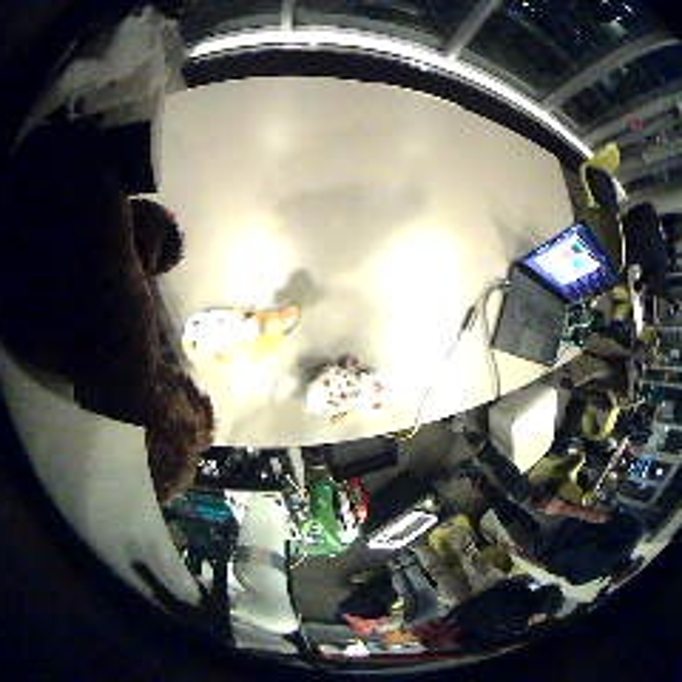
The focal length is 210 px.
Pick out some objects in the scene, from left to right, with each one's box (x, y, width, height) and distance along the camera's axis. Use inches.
orange and white plush toy: [182, 307, 119, 51]; 11.5 in
laptop: [492, 224, 125, 143]; 19.1 in

